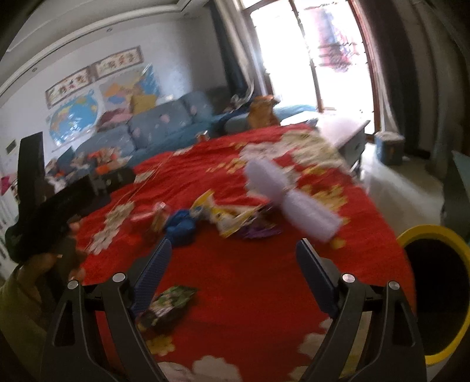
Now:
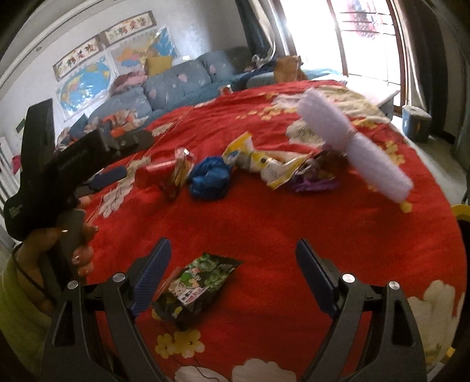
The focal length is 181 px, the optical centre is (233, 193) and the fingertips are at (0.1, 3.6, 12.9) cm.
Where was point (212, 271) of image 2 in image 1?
[179, 296]
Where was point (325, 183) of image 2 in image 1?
[266, 231]
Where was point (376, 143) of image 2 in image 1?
[317, 192]
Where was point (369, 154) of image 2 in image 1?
[298, 207]
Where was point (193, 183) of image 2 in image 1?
[167, 232]
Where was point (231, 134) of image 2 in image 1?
[200, 187]
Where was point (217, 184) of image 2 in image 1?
[185, 233]
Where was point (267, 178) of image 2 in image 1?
[221, 229]
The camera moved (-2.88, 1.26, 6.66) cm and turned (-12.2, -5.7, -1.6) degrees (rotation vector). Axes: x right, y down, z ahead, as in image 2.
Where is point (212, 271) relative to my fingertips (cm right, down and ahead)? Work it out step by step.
In image 1: (179, 296)
Lens distortion: too large to triangulate
Depth ≈ 13.5 cm
Right of the camera ≈ -1.7 cm
Down from the camera ≈ 6.3 cm
From the fingertips = (right, down, depth) - fingertips = (-1.7, 6.3, 13.5) - (0.1, 3.6, 12.9) = (-1.8, 2.7, 0.6) cm
Between the fingers? no
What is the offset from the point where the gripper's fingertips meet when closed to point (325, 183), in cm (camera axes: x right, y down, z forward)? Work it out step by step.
In image 1: (266, 231)
Lens distortion: too large to triangulate
Depth ≈ 17.7 cm
Right of the camera ≈ 9.9 cm
Down from the camera ≈ -1.1 cm
From the fingertips = (right, down, depth) - fingertips = (9.9, -1.1, 17.7) - (0.1, 3.6, 12.9) = (9.8, -4.7, 4.8) cm
Between the fingers? no
